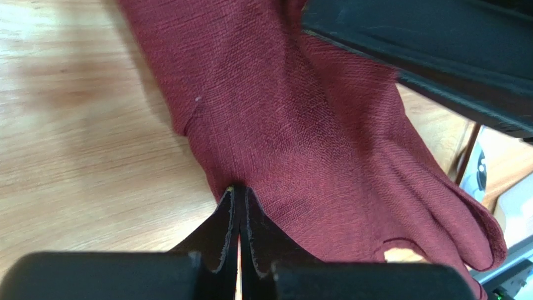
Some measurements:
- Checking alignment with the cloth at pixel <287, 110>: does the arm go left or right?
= right
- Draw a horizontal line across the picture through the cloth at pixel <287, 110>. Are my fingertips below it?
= yes
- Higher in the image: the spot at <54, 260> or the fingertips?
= the fingertips
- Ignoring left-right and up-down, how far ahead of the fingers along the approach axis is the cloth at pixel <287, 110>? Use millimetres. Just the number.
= 26
